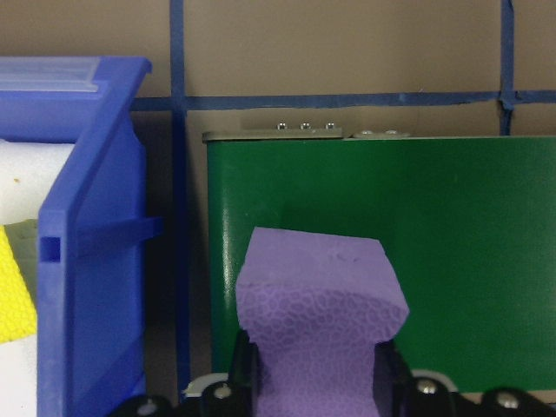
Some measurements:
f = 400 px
**Need the closer of pixel x=269, y=370 and pixel x=182, y=212 to the camera.**
pixel x=269, y=370

**Can you tell how much farther the camera is from pixel x=229, y=91 than from pixel x=402, y=180 (centimetres)?**
around 6.7 centimetres

**Measured from the camera, is pixel x=90, y=191 farther than pixel x=334, y=227?**
nope

**Checking: how far is pixel x=148, y=201 from my camera right now (centimetres)?**
around 29.3 centimetres

